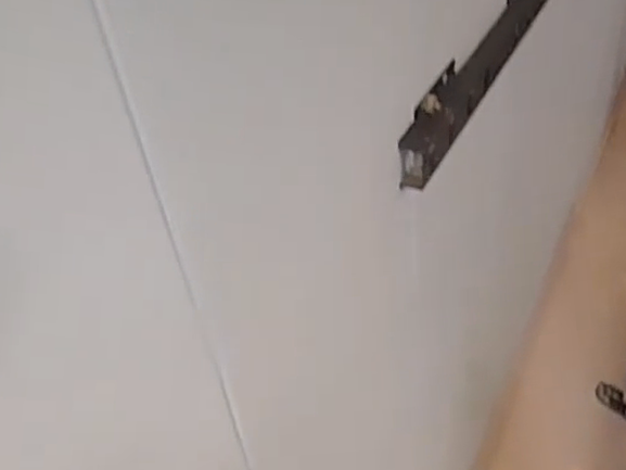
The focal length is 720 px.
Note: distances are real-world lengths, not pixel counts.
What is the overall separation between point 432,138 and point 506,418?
3.681ft

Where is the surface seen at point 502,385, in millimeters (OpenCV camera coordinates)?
(441, 349, 1619)

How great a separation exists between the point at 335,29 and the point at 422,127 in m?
0.12

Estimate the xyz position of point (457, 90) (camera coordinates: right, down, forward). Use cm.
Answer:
(14.1, -14.1, 68.7)

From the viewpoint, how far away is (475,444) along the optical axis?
1.55 meters

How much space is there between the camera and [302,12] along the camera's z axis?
633mm

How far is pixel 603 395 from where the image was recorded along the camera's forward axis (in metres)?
1.41

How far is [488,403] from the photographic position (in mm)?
1597

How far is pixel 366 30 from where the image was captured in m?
0.63

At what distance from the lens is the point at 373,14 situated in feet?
2.09

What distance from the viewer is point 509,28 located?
0.77 meters

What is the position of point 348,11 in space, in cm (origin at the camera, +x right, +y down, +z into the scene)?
(3.3, -19.9, 63.8)

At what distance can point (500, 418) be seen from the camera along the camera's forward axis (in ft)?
5.21

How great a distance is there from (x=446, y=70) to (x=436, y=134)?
0.281 feet

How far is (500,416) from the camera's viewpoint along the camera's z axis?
5.215 feet
